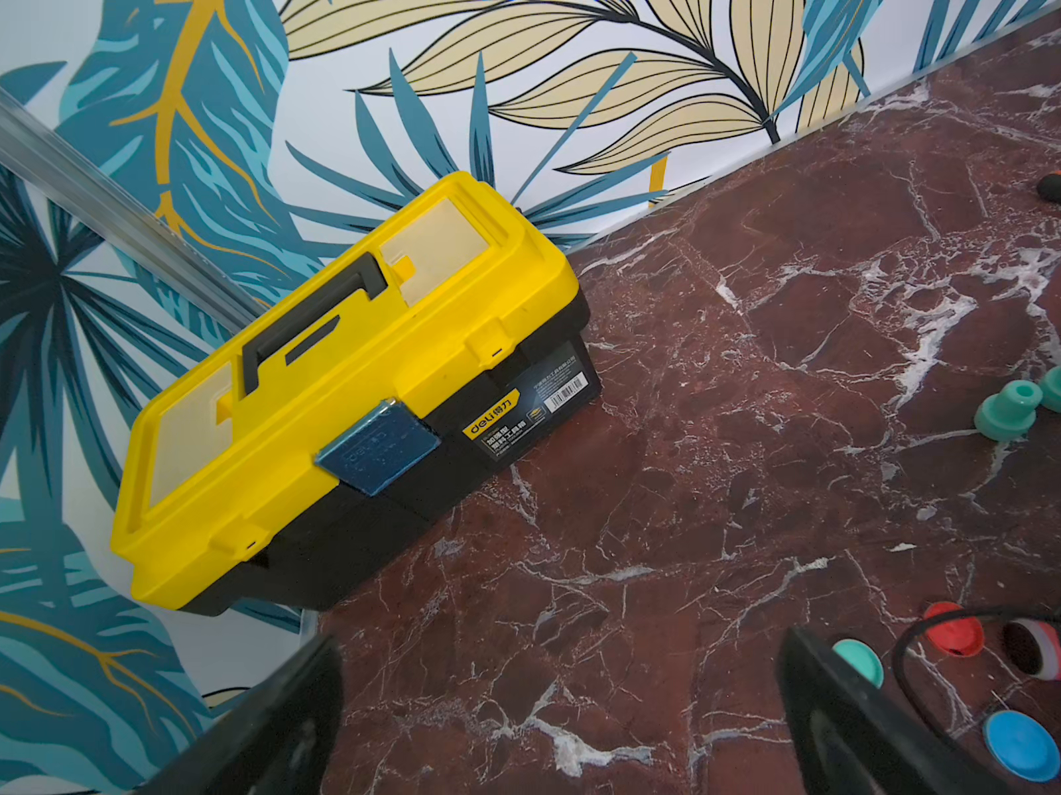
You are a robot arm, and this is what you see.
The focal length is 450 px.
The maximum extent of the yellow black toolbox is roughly 0.35 m.
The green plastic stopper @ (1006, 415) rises 0.04 m from the table.
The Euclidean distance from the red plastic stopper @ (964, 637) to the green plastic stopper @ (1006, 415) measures 0.13 m.
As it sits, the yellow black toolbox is 0.18 m tall.
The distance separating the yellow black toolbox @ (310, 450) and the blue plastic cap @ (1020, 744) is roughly 0.43 m.
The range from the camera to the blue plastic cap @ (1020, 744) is 0.23 m.
